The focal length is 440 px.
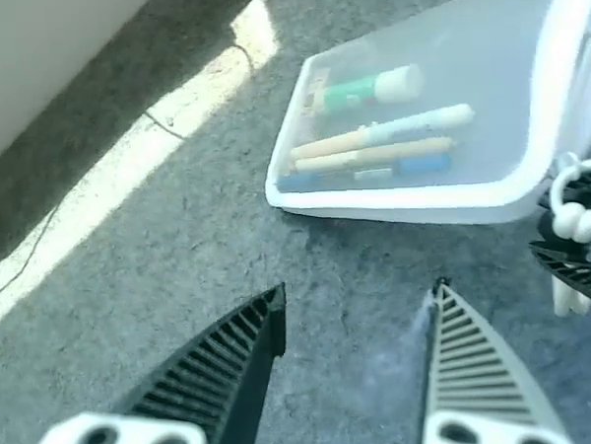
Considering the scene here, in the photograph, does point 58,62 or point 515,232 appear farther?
point 58,62

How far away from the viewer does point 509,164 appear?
166 mm

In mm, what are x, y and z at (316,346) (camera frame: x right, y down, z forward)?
(15, 86, 306)

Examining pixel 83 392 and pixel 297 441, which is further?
pixel 83 392

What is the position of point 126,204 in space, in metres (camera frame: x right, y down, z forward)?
(-0.146, -0.015, 0.388)

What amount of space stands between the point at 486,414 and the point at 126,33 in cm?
47.1

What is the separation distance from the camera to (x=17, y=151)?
0.45 meters

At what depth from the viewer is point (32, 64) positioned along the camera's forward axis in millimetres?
417

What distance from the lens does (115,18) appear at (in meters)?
0.44

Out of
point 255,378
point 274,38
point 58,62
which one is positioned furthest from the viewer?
point 58,62

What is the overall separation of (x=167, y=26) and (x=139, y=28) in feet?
0.11

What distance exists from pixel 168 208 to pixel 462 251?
233mm

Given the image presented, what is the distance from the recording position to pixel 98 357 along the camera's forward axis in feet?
1.17

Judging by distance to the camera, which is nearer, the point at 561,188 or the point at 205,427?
the point at 205,427

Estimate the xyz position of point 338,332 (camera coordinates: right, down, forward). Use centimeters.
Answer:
(2.9, 7.5, 30.5)

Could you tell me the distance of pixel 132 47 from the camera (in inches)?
17.13

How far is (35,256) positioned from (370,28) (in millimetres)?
351

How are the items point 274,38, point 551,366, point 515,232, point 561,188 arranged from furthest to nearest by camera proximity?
1. point 274,38
2. point 515,232
3. point 551,366
4. point 561,188

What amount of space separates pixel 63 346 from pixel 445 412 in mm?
371

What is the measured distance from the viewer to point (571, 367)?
0.851 ft

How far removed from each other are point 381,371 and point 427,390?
0.712 feet

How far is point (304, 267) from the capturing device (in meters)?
0.32

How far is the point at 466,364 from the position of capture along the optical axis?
0.09m
